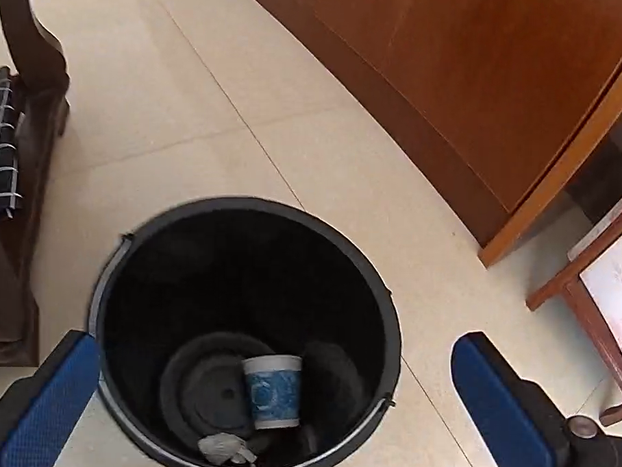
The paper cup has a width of 5.9 cm.
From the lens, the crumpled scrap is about 40.9 cm away.
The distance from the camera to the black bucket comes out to 52.6 cm.
